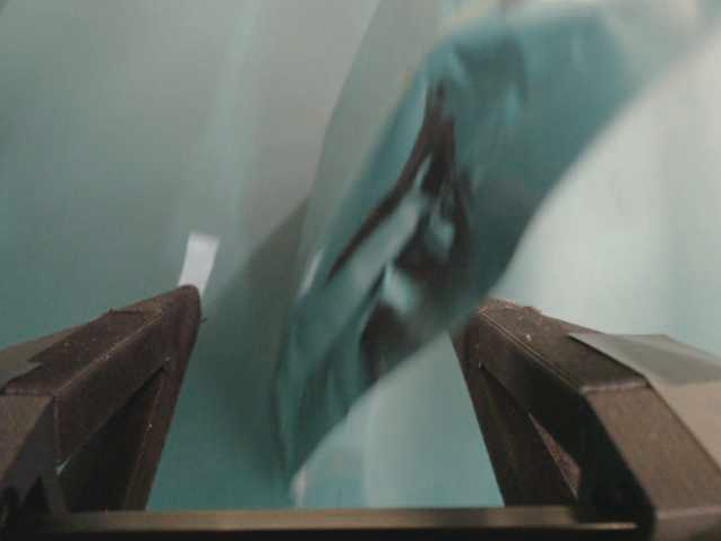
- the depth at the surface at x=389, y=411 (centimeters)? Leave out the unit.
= 19.5
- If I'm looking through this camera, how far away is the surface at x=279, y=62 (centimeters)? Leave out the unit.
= 25.1
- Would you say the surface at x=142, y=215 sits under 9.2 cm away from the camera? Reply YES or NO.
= NO
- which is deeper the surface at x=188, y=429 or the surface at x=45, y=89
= surface at x=45, y=89
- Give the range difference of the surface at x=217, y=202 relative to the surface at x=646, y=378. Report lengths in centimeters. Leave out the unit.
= 12.9
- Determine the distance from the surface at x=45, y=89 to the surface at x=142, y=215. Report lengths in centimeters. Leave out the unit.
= 5.8
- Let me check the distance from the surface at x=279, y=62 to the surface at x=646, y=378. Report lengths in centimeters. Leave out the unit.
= 19.4
